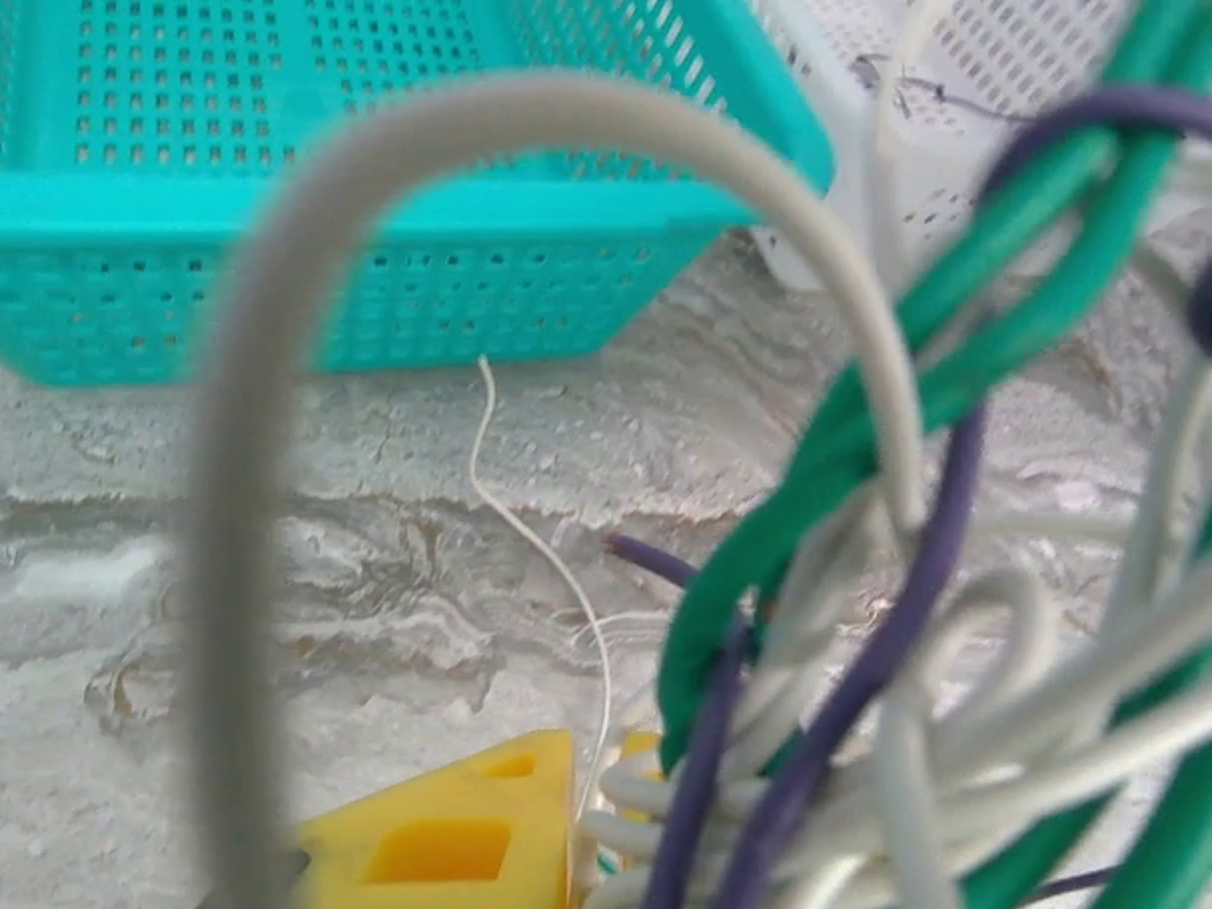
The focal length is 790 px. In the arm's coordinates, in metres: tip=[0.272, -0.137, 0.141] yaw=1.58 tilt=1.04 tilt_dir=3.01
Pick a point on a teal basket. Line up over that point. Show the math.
Teal basket: at (118, 134)
Going straight down, the gripper lands at: (593, 775)
Offset right in the image ~ -0.155 m
Offset up in the image ~ 0.243 m
Image right, in the arm's axes = (cos(yaw), sin(yaw)) = (cos(1.58), sin(1.58)) = (-0.009, 1.000)
Image up, in the arm's axes = (-sin(yaw), cos(yaw)) = (-1.000, -0.009)
Move = offset right * image right + offset up * image up = -0.155 * (-0.009, 1.000) + 0.243 * (-1.000, -0.009) = (-0.242, -0.157) m
New position = tip + move = (0.272, -0.137) + (-0.242, -0.157) = (0.030, -0.294) m
Distance to move = sqrt((-0.242)**2 + (-0.157)**2) = 0.288 m
Lined up before moving (within 0.02 m)? 0.288 >= 0.02, so no
